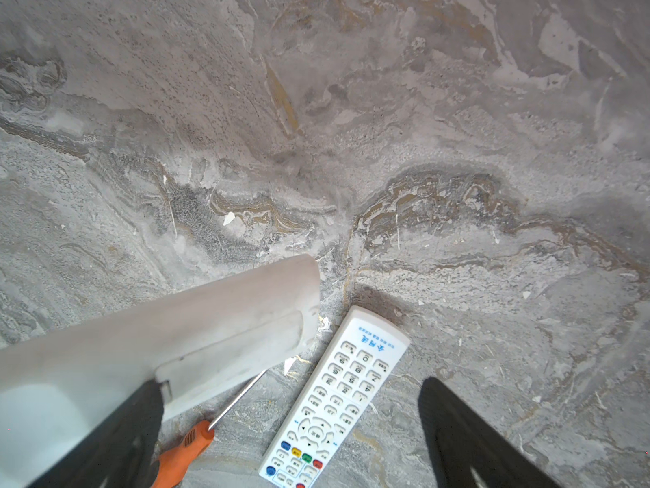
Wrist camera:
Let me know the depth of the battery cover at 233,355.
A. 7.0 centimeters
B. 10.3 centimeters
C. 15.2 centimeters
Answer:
B
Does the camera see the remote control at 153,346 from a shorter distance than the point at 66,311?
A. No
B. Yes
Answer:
B
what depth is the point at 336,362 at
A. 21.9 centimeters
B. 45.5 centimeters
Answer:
A
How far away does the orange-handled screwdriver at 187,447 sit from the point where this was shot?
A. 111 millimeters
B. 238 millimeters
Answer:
B
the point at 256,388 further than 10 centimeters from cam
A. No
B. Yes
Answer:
B
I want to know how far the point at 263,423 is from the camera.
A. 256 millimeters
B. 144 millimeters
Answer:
A
